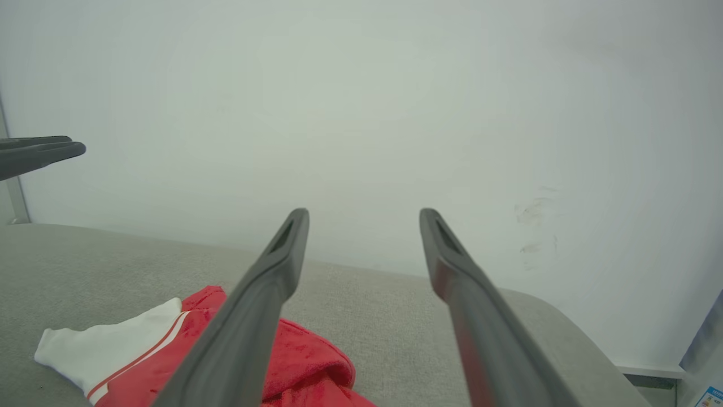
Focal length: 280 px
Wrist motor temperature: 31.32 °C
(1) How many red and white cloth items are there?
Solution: One
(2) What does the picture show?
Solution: A gripper's two grey fingers reach over a grey surface with a crumpled red and white cloth item on it, in front of a plain white wall.
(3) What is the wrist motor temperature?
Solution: 31.32 °C
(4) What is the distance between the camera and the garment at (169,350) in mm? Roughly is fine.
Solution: 241 mm or so.
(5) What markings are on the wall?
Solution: Faint dark smudges
